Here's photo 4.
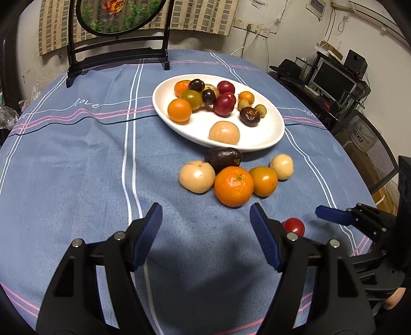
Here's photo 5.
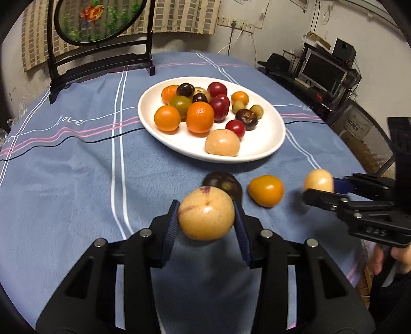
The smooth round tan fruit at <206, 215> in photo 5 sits 9.6 centimeters from the camera.
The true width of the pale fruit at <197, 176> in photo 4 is 4.0 centimeters.
